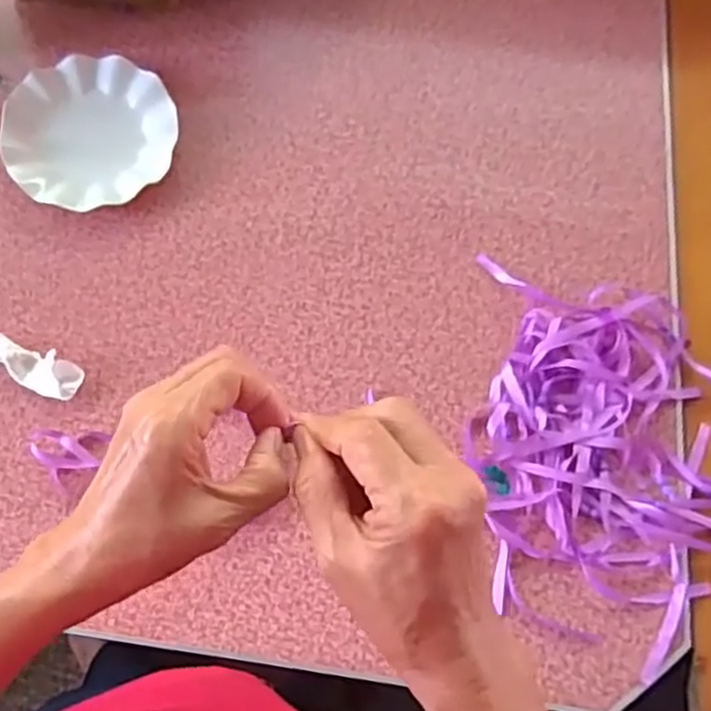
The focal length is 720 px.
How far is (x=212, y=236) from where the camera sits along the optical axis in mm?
730

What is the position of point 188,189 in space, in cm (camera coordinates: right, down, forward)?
(-17.9, -17.2, 74.2)

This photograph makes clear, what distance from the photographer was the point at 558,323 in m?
0.717

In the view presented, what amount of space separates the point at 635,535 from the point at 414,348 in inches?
9.98

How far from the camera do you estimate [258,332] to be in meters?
0.706

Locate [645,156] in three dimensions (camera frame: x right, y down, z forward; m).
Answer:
(0.290, -0.205, 0.830)

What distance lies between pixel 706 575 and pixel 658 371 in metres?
0.185

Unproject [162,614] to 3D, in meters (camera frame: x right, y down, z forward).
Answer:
(-0.172, 0.230, 0.605)

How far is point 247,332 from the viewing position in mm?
703

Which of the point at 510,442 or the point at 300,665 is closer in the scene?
the point at 300,665

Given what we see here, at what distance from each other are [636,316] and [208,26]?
1.796 ft

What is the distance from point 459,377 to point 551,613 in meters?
0.224

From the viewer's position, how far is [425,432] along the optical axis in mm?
322

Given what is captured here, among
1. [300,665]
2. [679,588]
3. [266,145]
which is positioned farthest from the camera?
[266,145]

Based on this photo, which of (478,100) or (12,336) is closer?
(12,336)

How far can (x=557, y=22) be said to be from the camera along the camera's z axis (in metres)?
0.874

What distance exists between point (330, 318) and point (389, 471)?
0.430m

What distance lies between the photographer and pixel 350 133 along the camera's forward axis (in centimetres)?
79.0

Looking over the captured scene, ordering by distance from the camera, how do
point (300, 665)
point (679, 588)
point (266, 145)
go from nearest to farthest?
point (300, 665) → point (679, 588) → point (266, 145)

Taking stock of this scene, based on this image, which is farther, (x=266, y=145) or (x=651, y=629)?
(x=266, y=145)

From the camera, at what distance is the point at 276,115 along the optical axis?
783 millimetres

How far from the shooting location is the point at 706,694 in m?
0.653

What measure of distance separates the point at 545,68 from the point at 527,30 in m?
0.052
